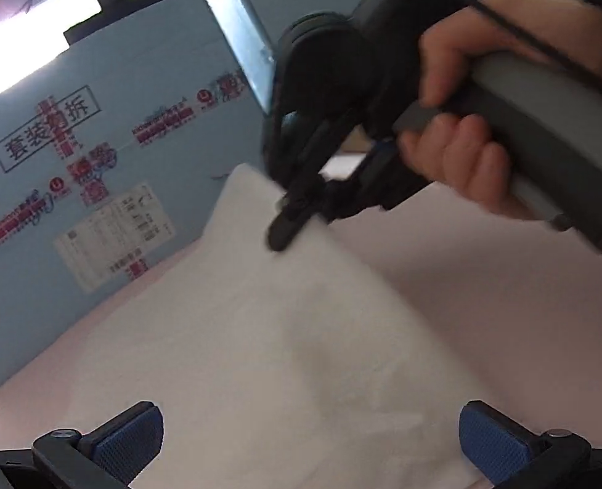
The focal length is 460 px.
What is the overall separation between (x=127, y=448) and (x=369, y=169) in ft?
0.603

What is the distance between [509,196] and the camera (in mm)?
143

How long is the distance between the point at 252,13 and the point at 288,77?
0.423 m

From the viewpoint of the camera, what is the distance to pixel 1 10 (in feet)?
8.079

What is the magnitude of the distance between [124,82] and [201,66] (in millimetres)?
94

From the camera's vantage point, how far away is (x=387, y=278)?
0.268 m

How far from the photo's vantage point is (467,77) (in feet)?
0.491

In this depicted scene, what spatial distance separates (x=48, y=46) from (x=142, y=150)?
2951 mm

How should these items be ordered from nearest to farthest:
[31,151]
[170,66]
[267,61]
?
1. [31,151]
2. [170,66]
3. [267,61]

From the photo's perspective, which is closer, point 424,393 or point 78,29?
point 424,393

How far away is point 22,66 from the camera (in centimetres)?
257.3

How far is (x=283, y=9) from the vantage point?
0.541 meters

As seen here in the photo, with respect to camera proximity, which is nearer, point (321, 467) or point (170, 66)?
point (321, 467)

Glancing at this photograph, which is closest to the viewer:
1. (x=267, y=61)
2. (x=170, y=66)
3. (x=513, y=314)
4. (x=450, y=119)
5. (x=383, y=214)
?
(x=450, y=119)

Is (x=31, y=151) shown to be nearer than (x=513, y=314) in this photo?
No

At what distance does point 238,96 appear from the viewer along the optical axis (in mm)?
537

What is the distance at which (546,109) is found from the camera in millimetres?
121

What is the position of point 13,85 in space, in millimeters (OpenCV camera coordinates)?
(-315, -184, 415)

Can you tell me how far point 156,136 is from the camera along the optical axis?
0.501 m

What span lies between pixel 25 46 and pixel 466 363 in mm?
3445

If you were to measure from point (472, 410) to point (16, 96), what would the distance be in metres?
0.517

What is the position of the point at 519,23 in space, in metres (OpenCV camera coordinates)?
(0.069, -0.073, 0.124)

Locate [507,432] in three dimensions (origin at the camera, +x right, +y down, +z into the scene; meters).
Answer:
(0.050, 0.045, 0.097)
